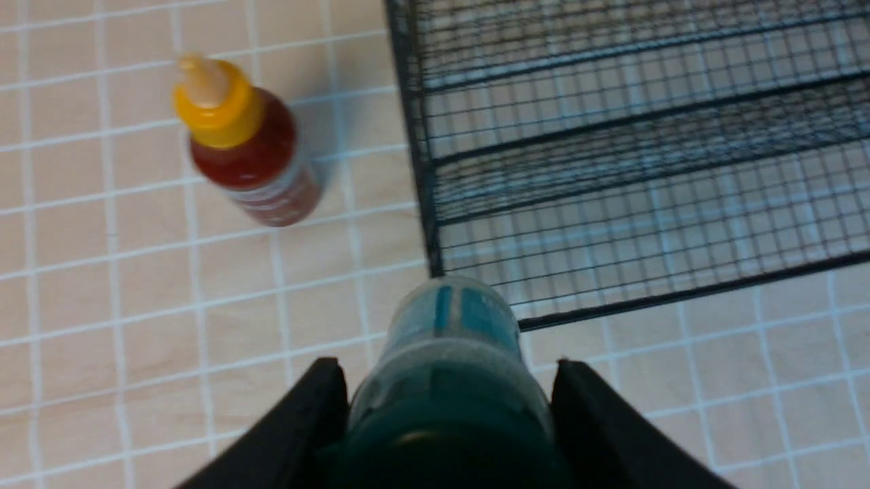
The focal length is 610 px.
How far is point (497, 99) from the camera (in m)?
0.397
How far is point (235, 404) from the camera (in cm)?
36.0
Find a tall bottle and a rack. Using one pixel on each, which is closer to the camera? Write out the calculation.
Tall bottle: pixel (246, 148), depth ~ 27.4 cm
Rack: pixel (639, 131), depth ~ 39.6 cm
Compare the depths: 27.4 < 39.6
Answer: tall bottle
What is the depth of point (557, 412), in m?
0.107
